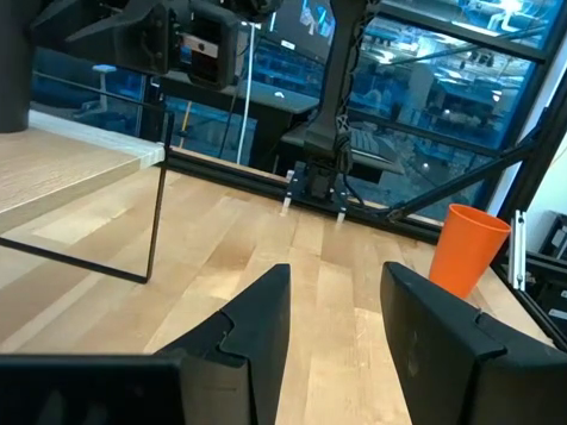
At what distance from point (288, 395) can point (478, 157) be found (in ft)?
13.64

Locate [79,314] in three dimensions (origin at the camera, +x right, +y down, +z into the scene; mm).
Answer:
(-182, 91, 348)

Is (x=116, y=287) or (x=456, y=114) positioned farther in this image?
(x=456, y=114)

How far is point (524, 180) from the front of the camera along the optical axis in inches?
28.28

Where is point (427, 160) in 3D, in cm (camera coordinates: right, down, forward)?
(145.3, -53.0, 383.8)

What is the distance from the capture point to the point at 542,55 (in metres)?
3.36

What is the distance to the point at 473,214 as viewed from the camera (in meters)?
0.57

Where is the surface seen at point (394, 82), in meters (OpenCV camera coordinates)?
(1.037, -1.206, 3.544)

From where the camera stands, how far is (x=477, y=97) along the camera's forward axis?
3.64 meters

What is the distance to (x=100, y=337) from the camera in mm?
329

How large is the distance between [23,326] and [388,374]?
32.9 centimetres

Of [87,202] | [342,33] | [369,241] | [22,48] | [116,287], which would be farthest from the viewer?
[369,241]

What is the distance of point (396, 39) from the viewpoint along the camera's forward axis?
3407 millimetres

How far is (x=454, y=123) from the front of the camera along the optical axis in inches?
146.50

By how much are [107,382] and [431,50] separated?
13.048 feet

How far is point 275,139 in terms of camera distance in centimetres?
116.2

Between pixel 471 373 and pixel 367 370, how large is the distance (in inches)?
13.58

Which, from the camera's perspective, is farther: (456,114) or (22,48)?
(456,114)

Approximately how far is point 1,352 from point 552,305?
3.075 ft

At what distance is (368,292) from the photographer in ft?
1.72

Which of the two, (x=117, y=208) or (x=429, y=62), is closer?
(x=117, y=208)

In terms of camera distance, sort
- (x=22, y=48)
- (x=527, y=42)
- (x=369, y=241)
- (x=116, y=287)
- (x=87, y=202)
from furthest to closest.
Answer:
1. (x=527, y=42)
2. (x=369, y=241)
3. (x=87, y=202)
4. (x=116, y=287)
5. (x=22, y=48)

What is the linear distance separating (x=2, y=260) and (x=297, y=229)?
1.337 ft
